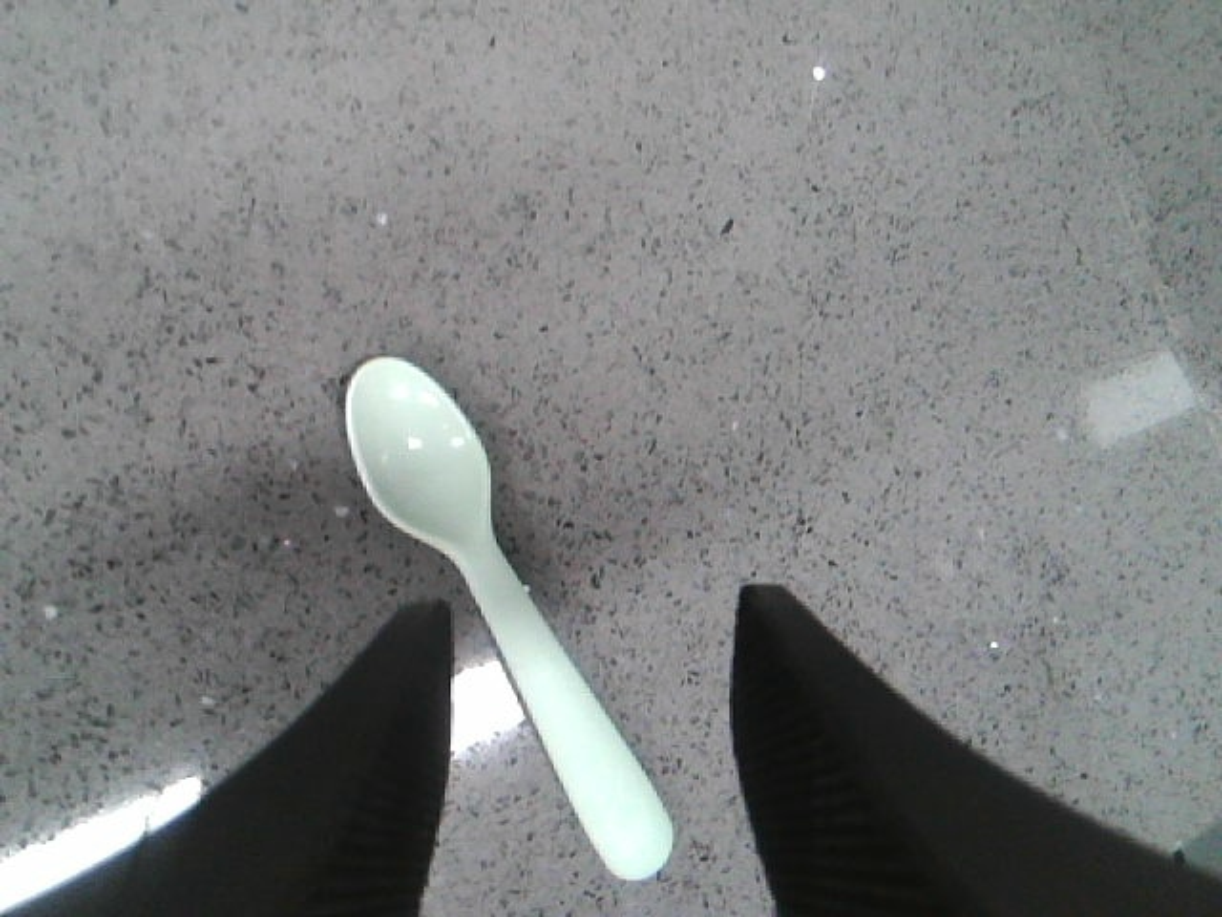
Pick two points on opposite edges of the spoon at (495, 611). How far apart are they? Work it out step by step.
Real size ≈ 16.1 cm
Opposite edges: (370, 360), (630, 879)
Apparent size = √((630 - 370)² + (879 - 360)²) = 580 px
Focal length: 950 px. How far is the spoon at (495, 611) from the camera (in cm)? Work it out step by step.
Depth = focal length · real size / apparent size = 950 · 16.1 / 580 = 26.4 cm
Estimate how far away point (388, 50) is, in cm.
28.3
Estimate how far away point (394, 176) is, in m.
0.278
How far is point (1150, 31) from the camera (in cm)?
36.5
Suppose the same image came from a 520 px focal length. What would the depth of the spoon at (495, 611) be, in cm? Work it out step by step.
Depth = focal length · real size / apparent size = 520 · 16.1 / 580 = 14.4 cm
